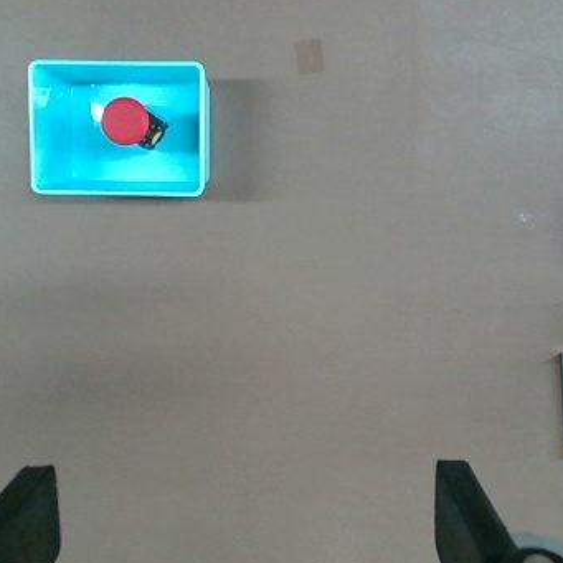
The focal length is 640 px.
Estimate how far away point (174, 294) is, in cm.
60.7
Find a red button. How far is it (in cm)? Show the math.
Position in the image: (126, 118)
Edge pixels: (108, 104), (142, 138)
Size in the image = sqrt((142 - 108)^2 + (138 - 104)^2) = 48 px
True size: about 3.8 cm
Depth = focal length * true size / size in the image = 640 * 3.8 / 48 = 50.7 cm
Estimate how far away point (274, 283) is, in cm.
60.3
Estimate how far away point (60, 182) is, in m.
0.562
